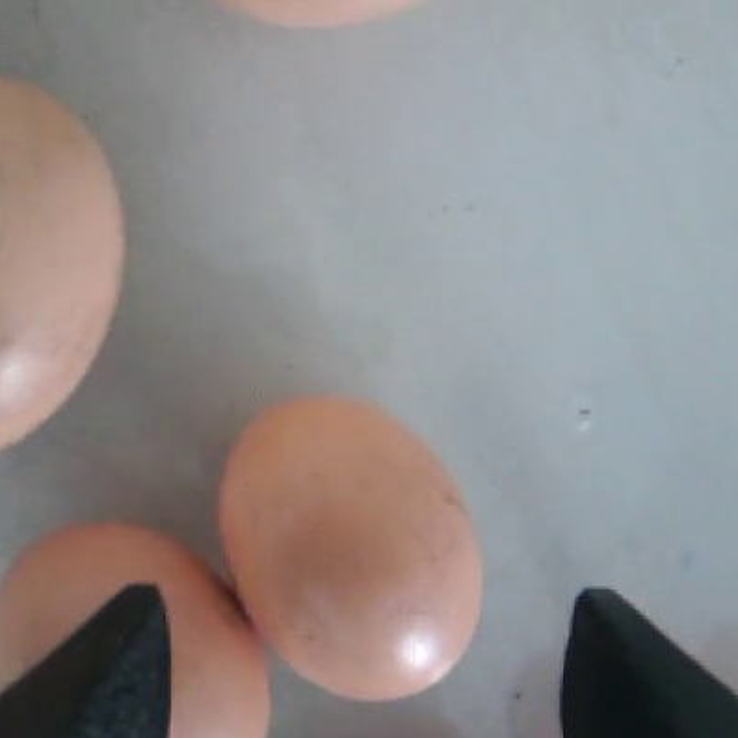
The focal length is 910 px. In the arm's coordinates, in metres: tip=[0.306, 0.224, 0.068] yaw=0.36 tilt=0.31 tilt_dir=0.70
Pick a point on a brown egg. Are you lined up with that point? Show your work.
Brown egg: at (352, 547)
Going straight down, the gripper lands at: (338, 590)
Offset right in the picture ≈ 0.002 m
Offset up in the picture ≈ 0.006 m
Picture right, in the arm's axes = (cos(yaw), sin(yaw)) = (cos(0.36), sin(0.36)) = (0.936, 0.352)
Picture up, in the arm's axes = (-sin(yaw), cos(yaw)) = (-0.352, 0.936)
Move = offset right · picture right + offset up · picture up = 0.002 · (0.936, 0.352) + 0.006 · (-0.352, 0.936) = (0.000, 0.006) m
New position = tip + move = (0.306, 0.224) + (0.000, 0.006) = (0.306, 0.230) m
Length of the move = √(0.000² + 0.006²) = 0.006 m
Lined up (within 0.02 m)? 0.006 < 0.02, so yes
